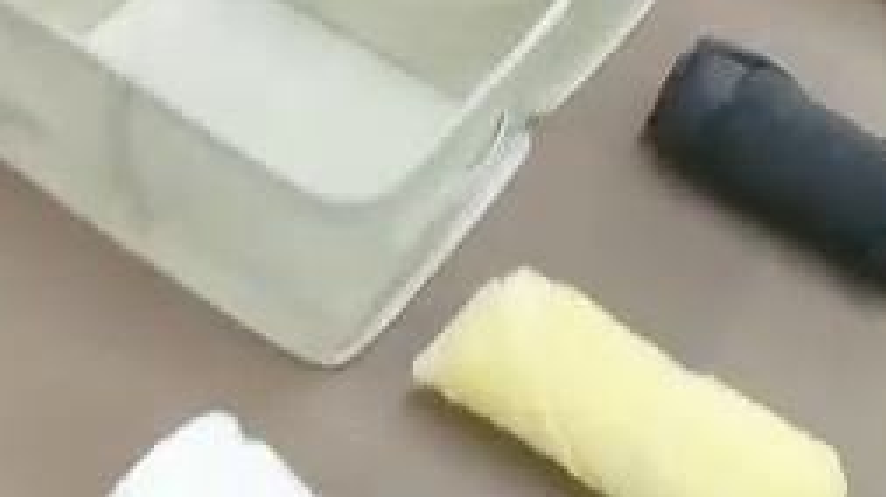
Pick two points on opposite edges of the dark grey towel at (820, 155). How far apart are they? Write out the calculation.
Real span ≈ 8.0 cm
Endpoints: (775, 226), (846, 117)
Span in pixels = sqrt((846 - 775)^2 + (226 - 117)^2) = 130 px
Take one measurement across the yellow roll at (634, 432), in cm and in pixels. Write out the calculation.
Real span ≈ 7.6 cm
Endpoints: (598, 493), (677, 364)
Span in pixels = sqrt((677 - 598)^2 + (493 - 364)^2) = 151 px
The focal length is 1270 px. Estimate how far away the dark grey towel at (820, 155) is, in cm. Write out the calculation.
Depth = focal length * real span / span in pixels = 1270 * 8.0 / 130 = 78.2 cm
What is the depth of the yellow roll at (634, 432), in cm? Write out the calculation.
Depth = focal length * real span / span in pixels = 1270 * 7.6 / 151 = 63.9 cm
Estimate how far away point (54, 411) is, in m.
0.611
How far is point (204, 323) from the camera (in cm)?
66.0
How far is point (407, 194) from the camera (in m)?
0.590
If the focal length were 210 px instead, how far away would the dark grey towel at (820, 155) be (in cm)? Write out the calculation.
Depth = focal length * real span / span in pixels = 210 * 8.0 / 130 = 12.9 cm
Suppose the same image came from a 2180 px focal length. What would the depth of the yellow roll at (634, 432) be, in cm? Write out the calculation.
Depth = focal length * real span / span in pixels = 2180 * 7.6 / 151 = 109.7 cm
